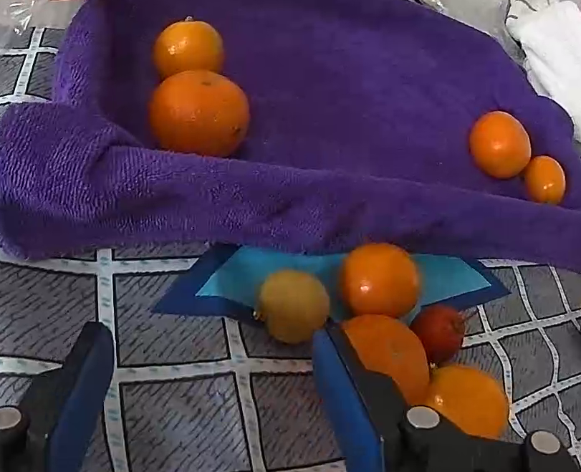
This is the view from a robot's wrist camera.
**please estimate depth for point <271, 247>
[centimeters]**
About 17.2 cm

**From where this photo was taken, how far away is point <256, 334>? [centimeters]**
About 15.1 cm

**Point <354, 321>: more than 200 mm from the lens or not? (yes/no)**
No

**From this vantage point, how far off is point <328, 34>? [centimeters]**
About 28.9 cm

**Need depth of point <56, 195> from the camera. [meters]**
About 0.116 m

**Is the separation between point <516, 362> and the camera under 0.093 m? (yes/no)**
No

